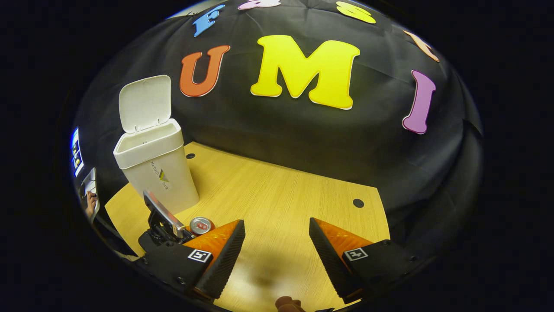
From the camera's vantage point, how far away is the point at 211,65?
42.6 centimetres

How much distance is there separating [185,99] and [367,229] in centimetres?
104.4

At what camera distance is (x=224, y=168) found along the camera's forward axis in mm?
598

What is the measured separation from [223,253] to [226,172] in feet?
1.746

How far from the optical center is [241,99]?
487 mm

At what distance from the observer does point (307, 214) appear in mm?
428

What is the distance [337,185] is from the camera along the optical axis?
0.569 metres

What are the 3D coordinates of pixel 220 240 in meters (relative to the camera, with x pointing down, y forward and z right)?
(0.080, 0.096, -0.051)

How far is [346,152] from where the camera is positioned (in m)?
0.497

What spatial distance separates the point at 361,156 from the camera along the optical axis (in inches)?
19.04

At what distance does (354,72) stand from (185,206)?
756mm

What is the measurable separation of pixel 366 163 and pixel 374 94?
0.314 m

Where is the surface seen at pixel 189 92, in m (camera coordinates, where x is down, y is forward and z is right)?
(-0.387, 0.518, -0.449)

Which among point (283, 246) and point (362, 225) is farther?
point (362, 225)

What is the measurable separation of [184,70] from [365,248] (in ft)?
3.015

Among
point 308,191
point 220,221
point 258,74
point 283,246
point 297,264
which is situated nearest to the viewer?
point 297,264

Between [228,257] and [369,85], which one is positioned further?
[369,85]

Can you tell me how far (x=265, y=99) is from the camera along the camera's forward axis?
1.518 ft

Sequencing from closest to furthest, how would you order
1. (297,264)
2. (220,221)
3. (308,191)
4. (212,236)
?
(212,236) → (297,264) → (220,221) → (308,191)

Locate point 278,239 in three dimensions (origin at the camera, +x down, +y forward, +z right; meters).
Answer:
(0.257, 0.339, 0.002)

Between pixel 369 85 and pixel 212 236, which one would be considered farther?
pixel 369 85

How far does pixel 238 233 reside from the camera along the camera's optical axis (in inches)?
4.61
